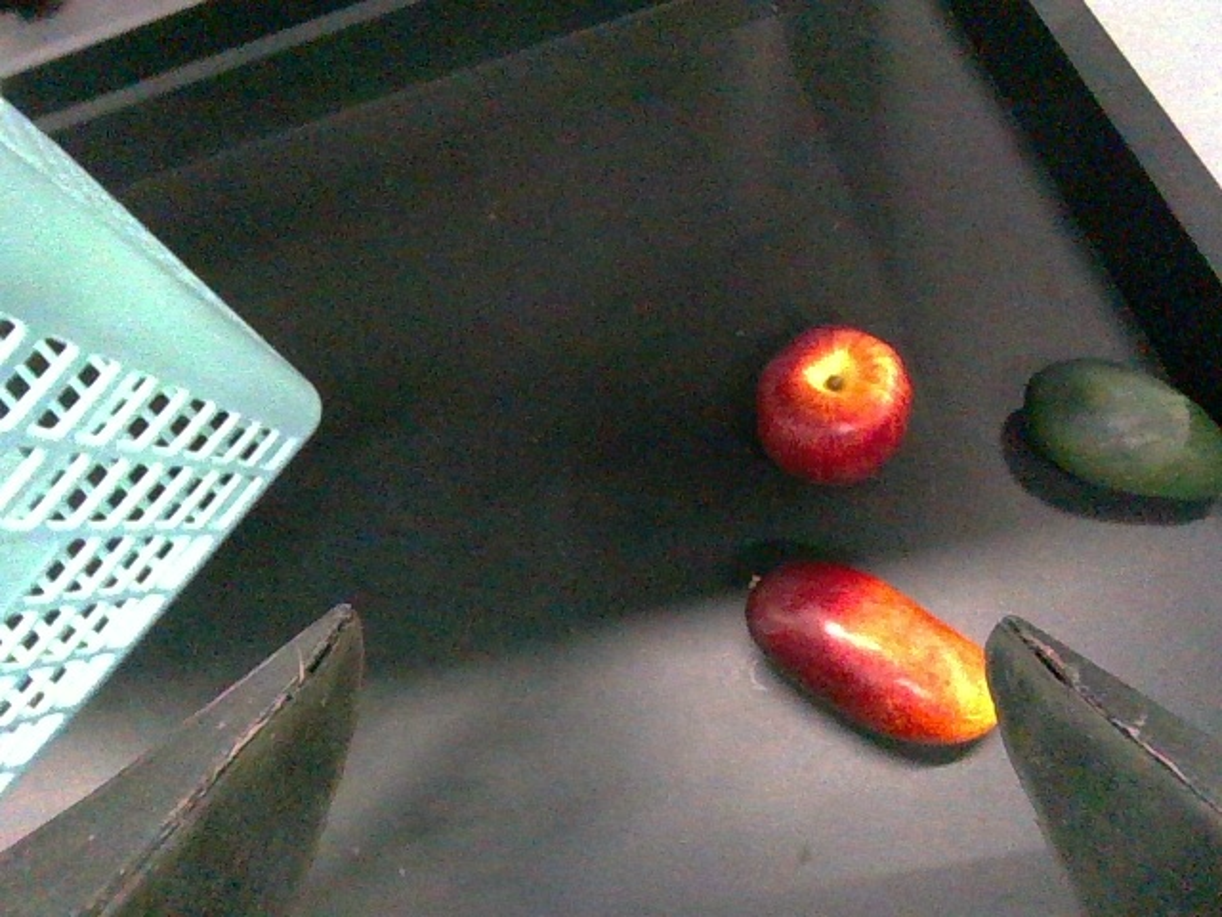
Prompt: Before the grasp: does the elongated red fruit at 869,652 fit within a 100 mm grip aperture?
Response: yes

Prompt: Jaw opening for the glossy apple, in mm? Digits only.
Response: 77

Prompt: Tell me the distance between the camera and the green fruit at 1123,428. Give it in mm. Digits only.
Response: 359

